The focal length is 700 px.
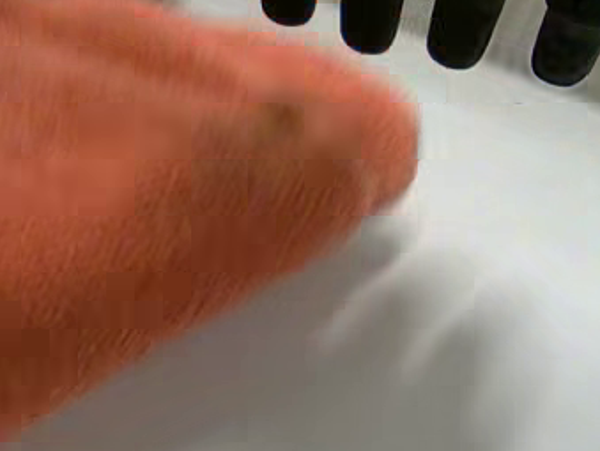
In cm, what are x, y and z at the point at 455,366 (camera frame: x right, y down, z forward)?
(4.6, 4.2, 20.8)

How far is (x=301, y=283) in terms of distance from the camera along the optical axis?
226 millimetres

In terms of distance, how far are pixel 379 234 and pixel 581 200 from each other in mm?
140

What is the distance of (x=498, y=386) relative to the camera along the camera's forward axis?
204mm

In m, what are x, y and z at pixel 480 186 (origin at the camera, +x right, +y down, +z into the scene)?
(0.084, -0.018, 0.340)

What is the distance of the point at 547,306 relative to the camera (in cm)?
25.3

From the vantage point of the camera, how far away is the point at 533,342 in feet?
0.75

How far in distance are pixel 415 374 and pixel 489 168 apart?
192 mm

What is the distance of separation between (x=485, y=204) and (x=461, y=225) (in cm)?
3.4

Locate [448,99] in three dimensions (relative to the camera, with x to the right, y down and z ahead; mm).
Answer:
(94, -79, 462)

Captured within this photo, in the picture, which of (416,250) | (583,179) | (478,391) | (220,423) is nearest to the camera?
(220,423)

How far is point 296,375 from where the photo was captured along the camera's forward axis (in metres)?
0.18

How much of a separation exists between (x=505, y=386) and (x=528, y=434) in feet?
0.06

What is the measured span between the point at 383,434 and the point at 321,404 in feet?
0.06

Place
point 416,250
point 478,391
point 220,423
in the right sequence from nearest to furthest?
point 220,423 → point 478,391 → point 416,250

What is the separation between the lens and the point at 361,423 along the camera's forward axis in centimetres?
17.5

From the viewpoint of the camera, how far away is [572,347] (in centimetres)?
23.4

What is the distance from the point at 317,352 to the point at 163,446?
58 mm

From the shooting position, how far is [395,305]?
0.752 ft

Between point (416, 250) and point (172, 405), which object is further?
point (416, 250)

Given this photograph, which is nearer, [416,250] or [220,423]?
[220,423]

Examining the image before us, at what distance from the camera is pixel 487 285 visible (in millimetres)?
256
